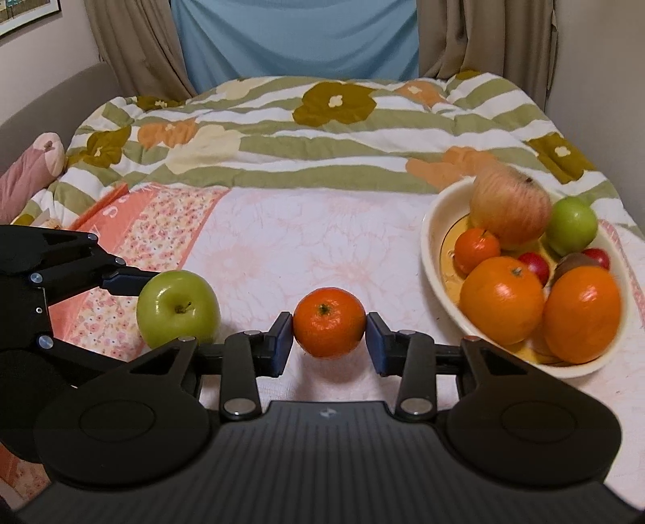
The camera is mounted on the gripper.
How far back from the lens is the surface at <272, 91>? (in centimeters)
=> roughly 95.2 cm
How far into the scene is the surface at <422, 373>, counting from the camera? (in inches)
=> roughly 2.8 in
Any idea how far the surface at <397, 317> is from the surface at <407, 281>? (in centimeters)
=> roughly 3.3 cm
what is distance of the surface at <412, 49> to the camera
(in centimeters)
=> roughly 112.5 cm
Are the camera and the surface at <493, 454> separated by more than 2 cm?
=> yes
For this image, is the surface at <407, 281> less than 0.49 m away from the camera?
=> yes
